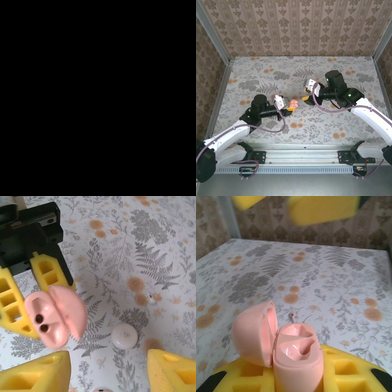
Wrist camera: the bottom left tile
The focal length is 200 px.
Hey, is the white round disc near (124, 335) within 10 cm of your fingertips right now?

no

